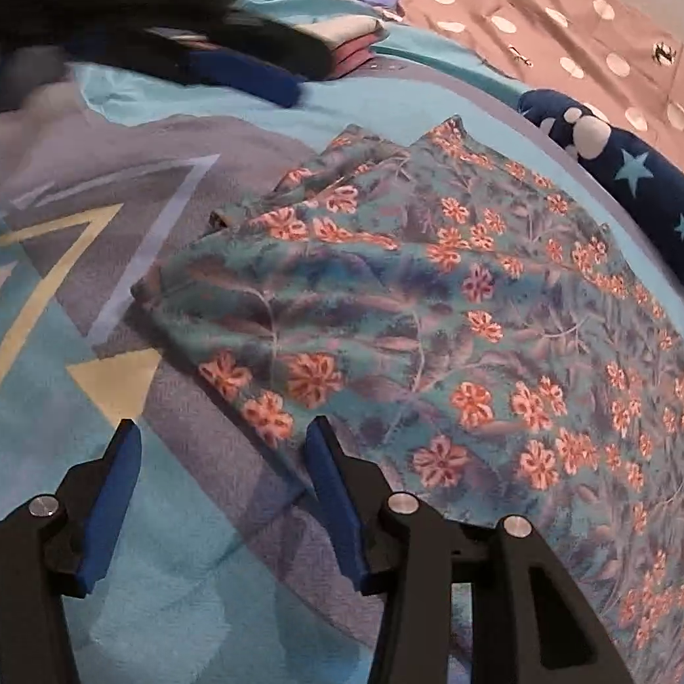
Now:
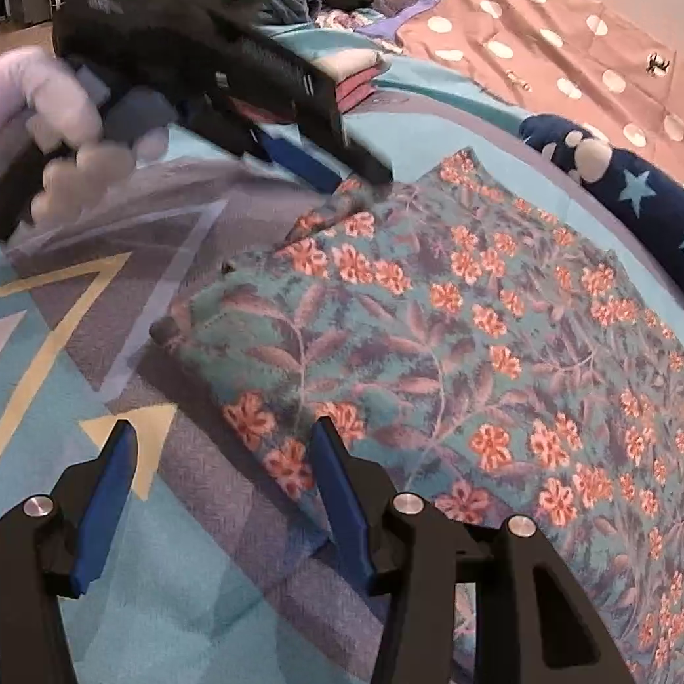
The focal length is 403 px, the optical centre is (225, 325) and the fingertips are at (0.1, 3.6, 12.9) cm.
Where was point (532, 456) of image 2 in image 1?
[515, 416]
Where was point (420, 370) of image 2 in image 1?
[399, 329]
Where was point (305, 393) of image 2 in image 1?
[277, 347]
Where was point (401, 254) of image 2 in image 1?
[387, 227]
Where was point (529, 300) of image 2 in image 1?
[527, 262]
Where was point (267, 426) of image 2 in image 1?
[243, 378]
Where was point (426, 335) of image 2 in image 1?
[405, 297]
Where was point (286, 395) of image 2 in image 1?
[259, 351]
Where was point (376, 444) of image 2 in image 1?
[354, 394]
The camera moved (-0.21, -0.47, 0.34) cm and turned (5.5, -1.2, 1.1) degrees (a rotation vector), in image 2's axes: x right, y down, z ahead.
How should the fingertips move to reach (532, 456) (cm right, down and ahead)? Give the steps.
Same point in image 1: (515, 416)
Lens distortion: too large to triangulate
Depth by eye ≈ 11.3 cm
Right of the camera ≈ 11.6 cm
Down from the camera ≈ 4.9 cm
Offset = (right, down, depth) − fingertips = (11.6, 4.9, 11.3) − (0.1, 3.6, 12.9) = (11.5, 1.3, -1.6) cm
Between the fingers? no
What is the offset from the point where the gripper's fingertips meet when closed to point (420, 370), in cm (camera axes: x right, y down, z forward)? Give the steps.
Same point in image 1: (399, 329)
Lens distortion: too large to triangulate
Depth by eye ≈ 13.7 cm
Right of the camera ≈ 7.3 cm
Down from the camera ≈ 1.7 cm
Offset = (right, down, depth) − fingertips = (7.3, 1.7, 13.7) − (0.1, 3.6, 12.9) = (7.2, -1.9, 0.8) cm
Between the fingers? no
